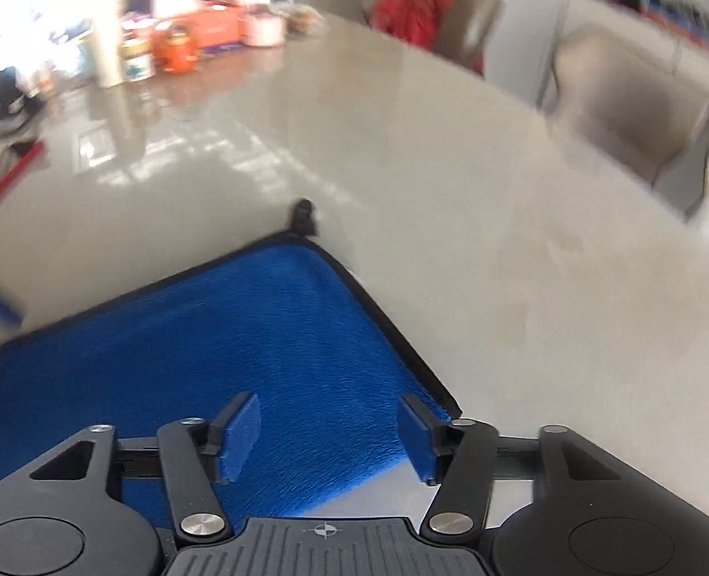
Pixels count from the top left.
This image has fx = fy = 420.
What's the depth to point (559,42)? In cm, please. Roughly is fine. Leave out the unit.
110
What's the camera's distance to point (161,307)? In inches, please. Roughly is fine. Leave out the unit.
11
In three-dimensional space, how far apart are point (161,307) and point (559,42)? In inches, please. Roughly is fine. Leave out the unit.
56
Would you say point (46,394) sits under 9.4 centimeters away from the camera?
No
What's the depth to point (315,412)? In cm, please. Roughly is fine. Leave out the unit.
23
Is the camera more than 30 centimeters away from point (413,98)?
Yes
